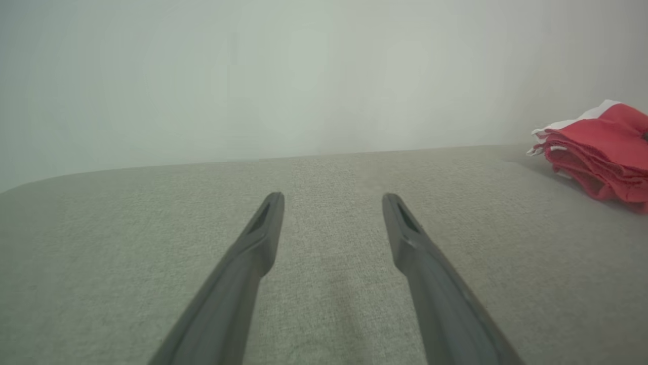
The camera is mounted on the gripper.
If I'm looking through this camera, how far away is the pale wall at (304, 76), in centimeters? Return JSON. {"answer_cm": 44.7}
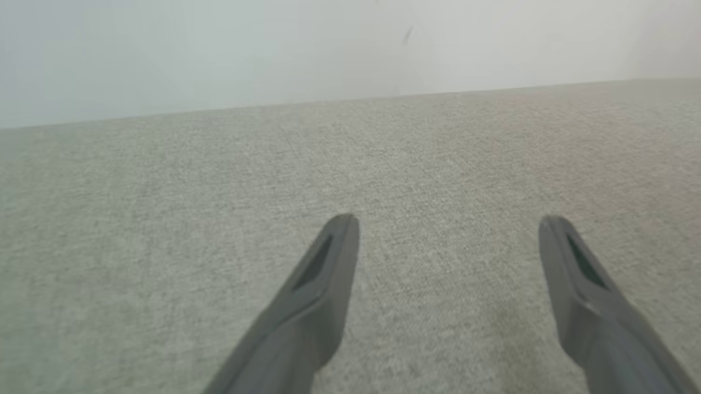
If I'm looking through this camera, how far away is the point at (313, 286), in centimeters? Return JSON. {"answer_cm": 8.5}
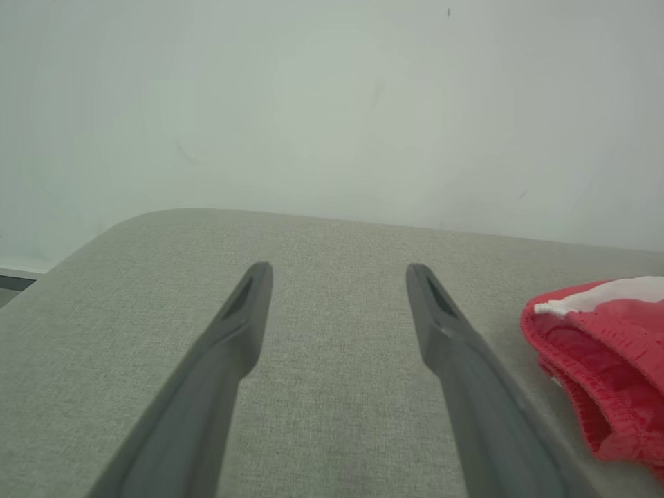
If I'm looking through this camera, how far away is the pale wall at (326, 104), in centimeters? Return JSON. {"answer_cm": 50.2}
